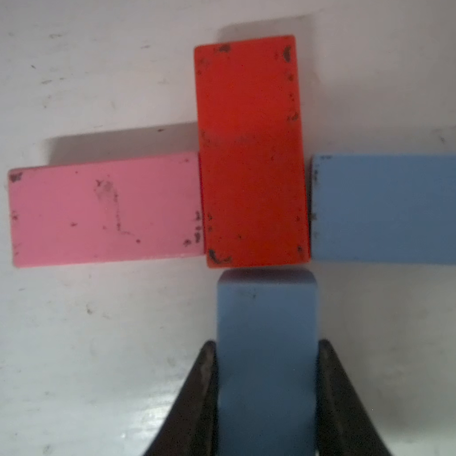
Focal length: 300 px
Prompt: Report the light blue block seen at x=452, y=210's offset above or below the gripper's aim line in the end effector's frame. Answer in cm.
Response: Up: 4.7 cm.

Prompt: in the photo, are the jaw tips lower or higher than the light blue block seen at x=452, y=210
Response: Lower.

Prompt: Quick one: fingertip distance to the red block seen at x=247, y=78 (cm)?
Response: Approximately 8.0 cm.

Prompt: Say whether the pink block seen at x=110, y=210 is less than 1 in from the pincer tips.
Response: No.

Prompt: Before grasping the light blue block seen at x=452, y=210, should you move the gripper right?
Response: Yes.

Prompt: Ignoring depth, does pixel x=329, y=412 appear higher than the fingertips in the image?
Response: No.

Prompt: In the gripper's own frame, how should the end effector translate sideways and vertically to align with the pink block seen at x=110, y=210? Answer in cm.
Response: Left: 4.7 cm, then up: 4.3 cm.

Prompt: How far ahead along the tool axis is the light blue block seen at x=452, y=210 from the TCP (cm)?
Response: Approximately 0.7 cm.

